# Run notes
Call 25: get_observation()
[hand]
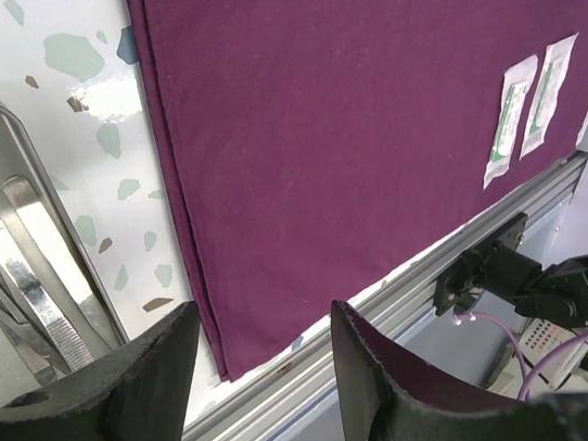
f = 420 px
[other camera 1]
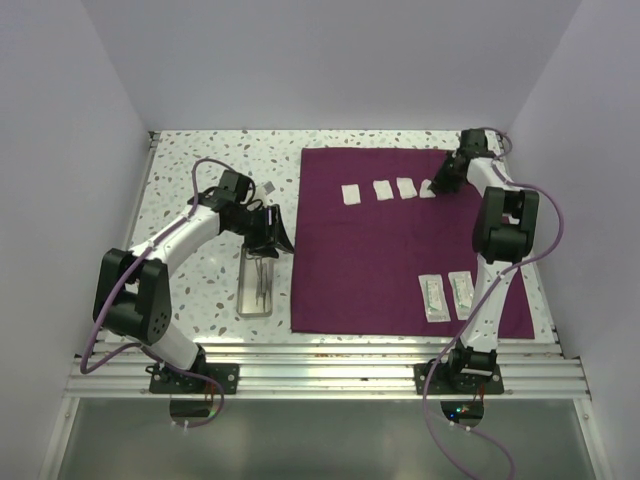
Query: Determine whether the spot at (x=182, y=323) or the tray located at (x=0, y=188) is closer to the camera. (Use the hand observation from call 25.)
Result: The spot at (x=182, y=323)
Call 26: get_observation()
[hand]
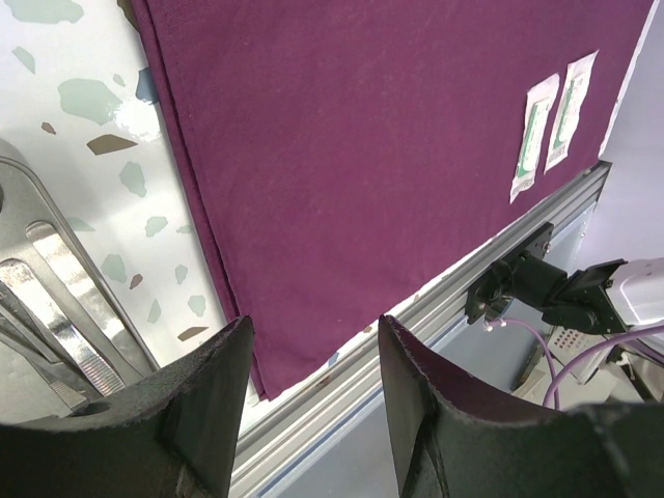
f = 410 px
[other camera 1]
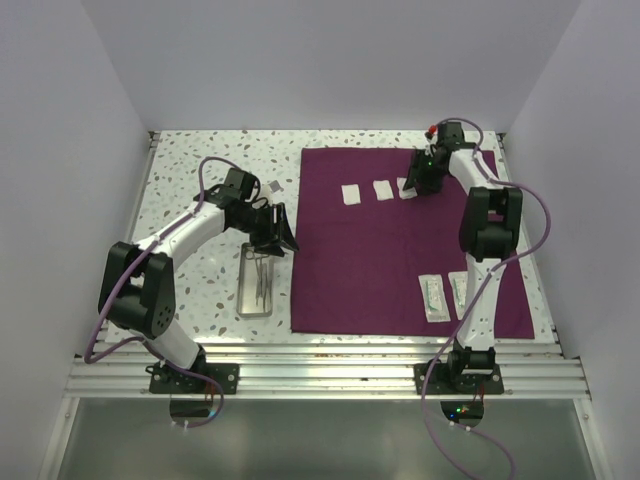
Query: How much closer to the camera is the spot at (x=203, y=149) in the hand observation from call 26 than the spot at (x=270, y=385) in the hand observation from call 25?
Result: 0.18 meters
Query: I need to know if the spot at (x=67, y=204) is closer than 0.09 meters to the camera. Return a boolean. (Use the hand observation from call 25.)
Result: False
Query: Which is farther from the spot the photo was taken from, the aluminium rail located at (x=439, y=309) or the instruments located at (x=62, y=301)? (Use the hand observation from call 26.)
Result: The aluminium rail
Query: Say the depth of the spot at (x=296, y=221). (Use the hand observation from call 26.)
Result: 0.25 meters
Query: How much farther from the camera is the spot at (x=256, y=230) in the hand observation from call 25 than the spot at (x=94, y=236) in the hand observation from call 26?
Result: 0.09 meters
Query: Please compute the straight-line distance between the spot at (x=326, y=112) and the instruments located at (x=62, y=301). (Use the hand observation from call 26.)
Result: 0.16 meters
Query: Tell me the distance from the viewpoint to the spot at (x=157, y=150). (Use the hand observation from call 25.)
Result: 0.20 meters
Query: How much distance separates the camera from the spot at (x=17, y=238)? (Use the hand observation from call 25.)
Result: 0.18 meters
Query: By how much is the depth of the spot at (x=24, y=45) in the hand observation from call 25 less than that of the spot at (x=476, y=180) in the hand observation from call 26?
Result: 0.23 meters
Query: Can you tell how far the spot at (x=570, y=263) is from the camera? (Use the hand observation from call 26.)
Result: 0.81 meters
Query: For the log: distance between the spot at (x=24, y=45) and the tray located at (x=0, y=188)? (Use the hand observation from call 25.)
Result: 0.06 meters
